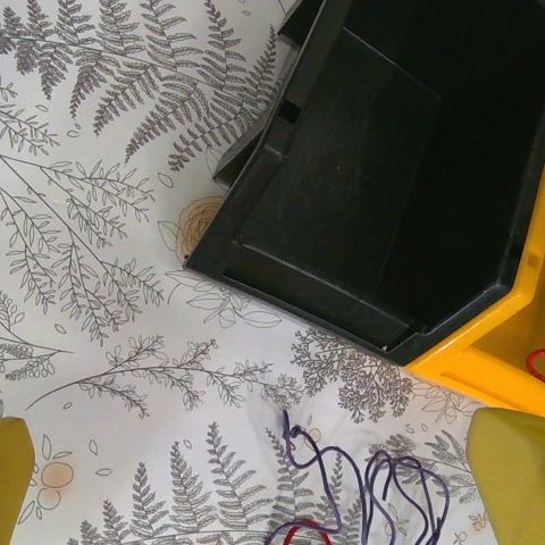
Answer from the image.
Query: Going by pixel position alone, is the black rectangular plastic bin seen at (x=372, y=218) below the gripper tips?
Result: No
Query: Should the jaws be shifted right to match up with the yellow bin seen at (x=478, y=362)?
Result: Yes
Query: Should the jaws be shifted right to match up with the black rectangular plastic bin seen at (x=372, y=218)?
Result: Yes
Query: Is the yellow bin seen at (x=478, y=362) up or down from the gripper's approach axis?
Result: Down
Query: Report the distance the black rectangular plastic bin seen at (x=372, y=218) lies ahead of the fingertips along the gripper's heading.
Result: Approx. 169 millimeters
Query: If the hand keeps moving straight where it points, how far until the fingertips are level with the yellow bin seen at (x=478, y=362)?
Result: Approx. 103 millimeters
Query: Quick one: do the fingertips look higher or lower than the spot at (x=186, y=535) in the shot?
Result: Higher
